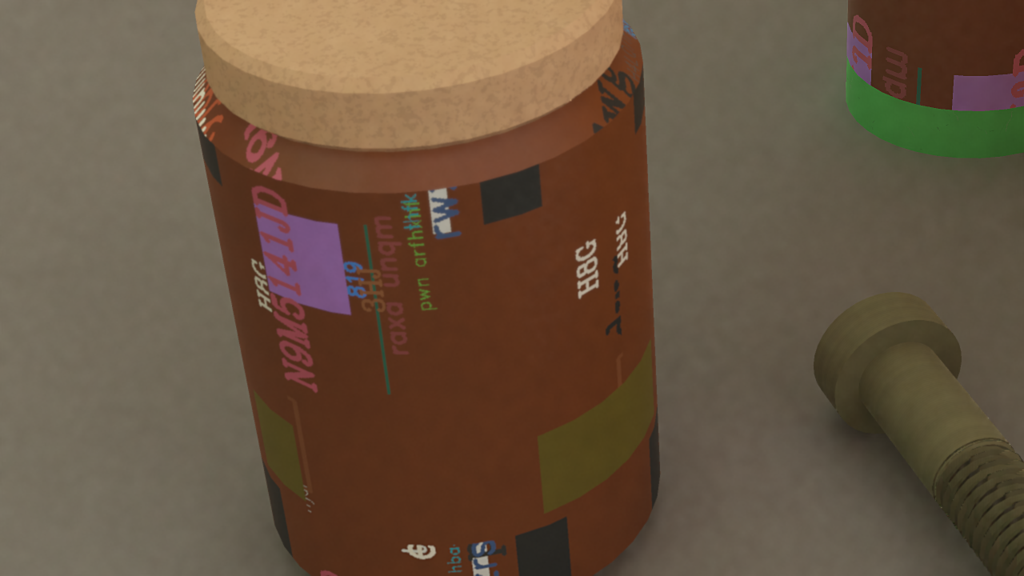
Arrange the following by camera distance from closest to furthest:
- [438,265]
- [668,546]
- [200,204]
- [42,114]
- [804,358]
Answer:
[438,265]
[668,546]
[804,358]
[200,204]
[42,114]

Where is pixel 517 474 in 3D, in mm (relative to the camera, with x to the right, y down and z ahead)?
(1, 36, 384)

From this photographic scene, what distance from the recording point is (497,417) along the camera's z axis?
14.75 inches

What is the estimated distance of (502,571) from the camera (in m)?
0.397

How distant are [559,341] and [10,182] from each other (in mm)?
252

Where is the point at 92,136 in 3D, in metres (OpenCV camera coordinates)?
(-0.125, -0.045, 0.586)

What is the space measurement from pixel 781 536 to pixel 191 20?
0.307m

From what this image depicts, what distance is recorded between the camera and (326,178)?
13.65 inches

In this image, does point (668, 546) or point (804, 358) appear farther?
point (804, 358)

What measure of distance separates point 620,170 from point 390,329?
0.052m

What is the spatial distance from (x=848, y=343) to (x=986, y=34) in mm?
125

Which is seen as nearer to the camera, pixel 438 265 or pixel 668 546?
pixel 438 265

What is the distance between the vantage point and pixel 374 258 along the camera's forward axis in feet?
1.156

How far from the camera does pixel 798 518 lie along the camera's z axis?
0.428 meters

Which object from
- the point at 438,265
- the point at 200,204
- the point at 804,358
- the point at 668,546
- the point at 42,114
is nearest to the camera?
the point at 438,265

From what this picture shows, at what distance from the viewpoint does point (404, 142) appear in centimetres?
34.2

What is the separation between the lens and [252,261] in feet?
1.213

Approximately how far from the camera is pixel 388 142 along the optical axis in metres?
0.342

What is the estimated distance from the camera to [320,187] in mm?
347

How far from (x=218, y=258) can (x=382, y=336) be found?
0.175 meters

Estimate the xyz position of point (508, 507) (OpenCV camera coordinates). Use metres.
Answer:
(-0.001, 0.043, 0.388)

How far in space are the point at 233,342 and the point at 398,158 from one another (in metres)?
0.164

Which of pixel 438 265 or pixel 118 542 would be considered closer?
pixel 438 265
